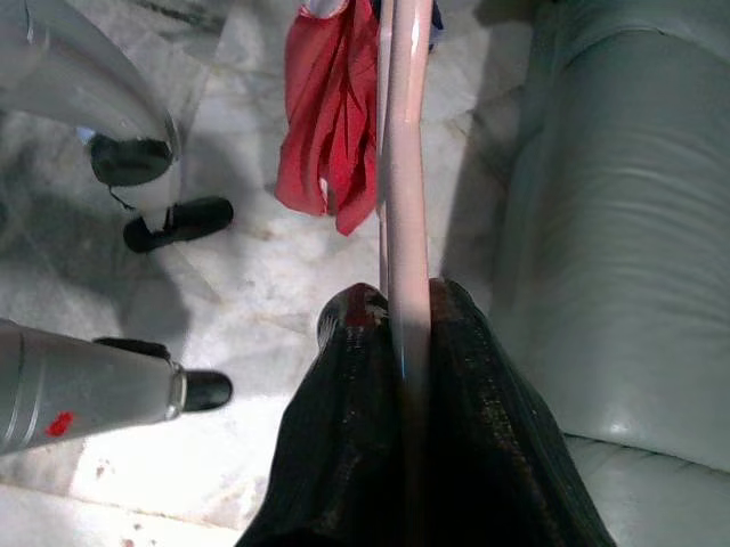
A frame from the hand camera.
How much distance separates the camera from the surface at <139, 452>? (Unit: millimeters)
714 millimeters
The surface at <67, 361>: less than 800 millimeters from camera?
yes
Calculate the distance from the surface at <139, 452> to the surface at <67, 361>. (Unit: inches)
19.0 inches
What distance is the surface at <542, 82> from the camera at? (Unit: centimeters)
82.6 centimeters
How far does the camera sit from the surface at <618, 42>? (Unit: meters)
0.609 meters
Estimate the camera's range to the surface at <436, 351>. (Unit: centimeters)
7.0 centimeters
